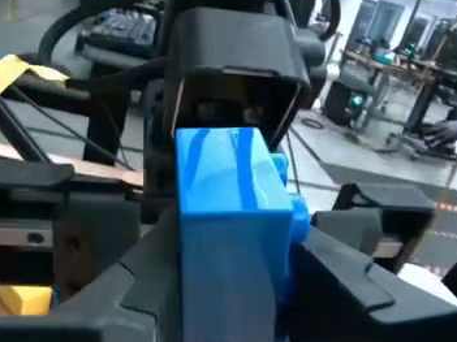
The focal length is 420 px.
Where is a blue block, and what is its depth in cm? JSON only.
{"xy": [241, 216], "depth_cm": 7.7}
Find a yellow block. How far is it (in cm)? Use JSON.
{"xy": [26, 301], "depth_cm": 37.9}
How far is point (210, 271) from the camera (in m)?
0.081
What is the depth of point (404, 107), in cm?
462.2
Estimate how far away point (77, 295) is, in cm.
6.5
